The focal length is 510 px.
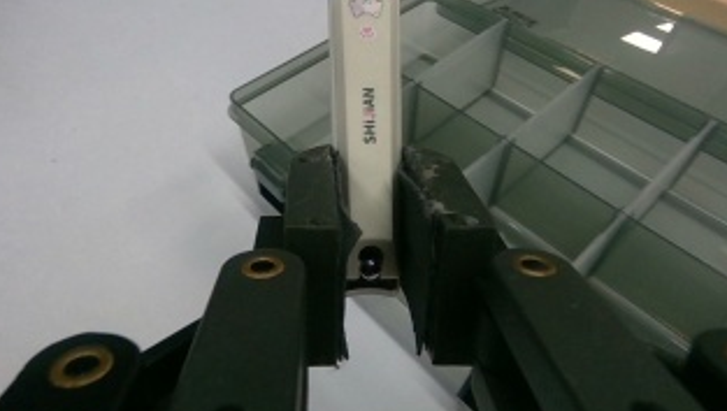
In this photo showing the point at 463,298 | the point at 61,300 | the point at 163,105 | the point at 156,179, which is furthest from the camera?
the point at 163,105

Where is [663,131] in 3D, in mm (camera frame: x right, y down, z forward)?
(119, -30, 208)

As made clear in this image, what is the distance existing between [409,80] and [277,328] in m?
0.17

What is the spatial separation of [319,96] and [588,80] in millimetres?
117

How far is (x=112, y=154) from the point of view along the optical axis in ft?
0.81

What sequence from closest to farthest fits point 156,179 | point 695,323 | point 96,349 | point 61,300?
point 96,349, point 695,323, point 61,300, point 156,179

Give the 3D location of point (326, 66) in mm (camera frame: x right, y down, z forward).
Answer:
(-18, -65, 234)

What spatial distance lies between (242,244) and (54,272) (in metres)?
0.08

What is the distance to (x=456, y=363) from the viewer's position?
0.275 ft

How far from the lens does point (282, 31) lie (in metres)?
0.31

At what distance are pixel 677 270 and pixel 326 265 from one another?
13.3cm

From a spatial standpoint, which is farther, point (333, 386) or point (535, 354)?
point (333, 386)

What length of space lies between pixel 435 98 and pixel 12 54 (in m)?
0.27

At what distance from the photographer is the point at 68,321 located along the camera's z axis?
0.19 m

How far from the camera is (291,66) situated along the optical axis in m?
0.23

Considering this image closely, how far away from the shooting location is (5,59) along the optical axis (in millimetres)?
301

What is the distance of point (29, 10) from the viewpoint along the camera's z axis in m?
0.34

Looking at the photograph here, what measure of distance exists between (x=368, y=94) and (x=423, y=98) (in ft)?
0.40

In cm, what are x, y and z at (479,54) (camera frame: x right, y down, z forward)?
(5.3, -6.9, 23.4)

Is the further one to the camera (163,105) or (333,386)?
(163,105)

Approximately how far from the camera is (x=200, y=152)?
24.7 cm

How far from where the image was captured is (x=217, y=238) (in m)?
0.22
